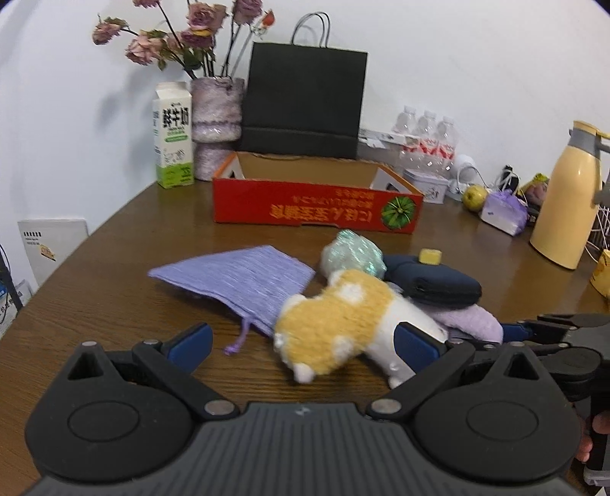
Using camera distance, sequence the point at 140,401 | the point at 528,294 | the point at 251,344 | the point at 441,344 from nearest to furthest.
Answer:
the point at 140,401, the point at 441,344, the point at 251,344, the point at 528,294

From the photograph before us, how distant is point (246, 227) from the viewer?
42.0 centimetres

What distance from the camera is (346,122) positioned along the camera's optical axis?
1.875 feet

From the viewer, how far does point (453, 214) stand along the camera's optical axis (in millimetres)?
592

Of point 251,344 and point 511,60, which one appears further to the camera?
point 511,60

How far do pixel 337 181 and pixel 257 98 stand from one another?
0.260m

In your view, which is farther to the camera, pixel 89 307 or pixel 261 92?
pixel 261 92

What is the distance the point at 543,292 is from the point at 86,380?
526mm

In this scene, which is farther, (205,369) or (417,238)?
(417,238)

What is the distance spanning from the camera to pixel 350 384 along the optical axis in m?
0.201

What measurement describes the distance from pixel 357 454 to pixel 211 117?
0.628 m

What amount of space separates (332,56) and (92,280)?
59.8 centimetres

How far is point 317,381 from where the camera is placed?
0.201 meters

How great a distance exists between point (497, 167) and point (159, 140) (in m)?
0.973

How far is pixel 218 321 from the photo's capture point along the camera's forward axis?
24.7 cm

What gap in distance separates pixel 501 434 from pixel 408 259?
10.75 inches

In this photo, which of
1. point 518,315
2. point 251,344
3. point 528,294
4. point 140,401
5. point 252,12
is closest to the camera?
point 140,401

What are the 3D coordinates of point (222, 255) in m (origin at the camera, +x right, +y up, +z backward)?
(-0.081, -0.001, -0.279)

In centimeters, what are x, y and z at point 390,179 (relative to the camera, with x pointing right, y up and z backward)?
(18.0, 15.3, -55.3)

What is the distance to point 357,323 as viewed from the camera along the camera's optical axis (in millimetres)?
198

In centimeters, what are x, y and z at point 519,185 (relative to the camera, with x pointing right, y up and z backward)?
(76.3, 24.5, -77.1)

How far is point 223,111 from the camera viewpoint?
1.769 ft

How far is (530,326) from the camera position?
19.0cm
